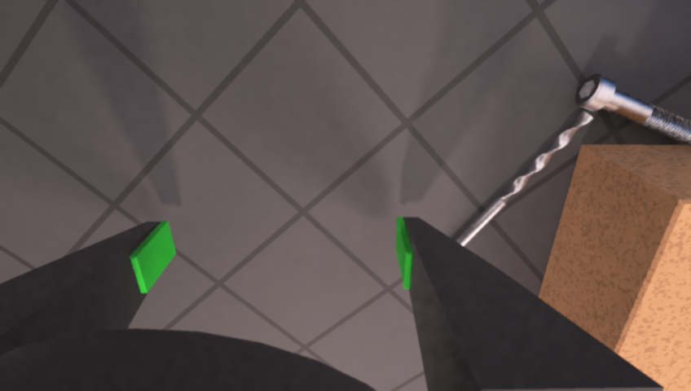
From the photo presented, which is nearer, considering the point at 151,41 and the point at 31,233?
the point at 151,41

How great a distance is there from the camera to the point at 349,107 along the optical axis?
112mm

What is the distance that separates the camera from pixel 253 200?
125mm

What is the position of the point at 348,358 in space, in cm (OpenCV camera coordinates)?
(0.1, 6.9, 15.7)

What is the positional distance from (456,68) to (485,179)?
0.121 ft

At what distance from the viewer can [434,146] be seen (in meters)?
0.117

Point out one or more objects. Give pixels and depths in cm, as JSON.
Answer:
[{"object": "box", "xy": [628, 256], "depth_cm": 9.6}, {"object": "bolt", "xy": [631, 107], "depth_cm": 10.4}]

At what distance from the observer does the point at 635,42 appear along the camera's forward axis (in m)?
0.104

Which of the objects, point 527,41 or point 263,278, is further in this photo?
point 263,278

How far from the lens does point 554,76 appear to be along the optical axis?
10.8 centimetres

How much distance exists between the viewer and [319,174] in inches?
4.77

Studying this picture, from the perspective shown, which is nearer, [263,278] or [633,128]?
[633,128]

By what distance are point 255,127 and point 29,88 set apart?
66 mm

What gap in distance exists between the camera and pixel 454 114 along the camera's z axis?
0.112 m

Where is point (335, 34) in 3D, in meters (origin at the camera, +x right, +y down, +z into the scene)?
(-0.003, -0.044, 0.103)

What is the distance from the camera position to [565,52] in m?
0.105

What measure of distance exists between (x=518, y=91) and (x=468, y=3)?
0.095 ft
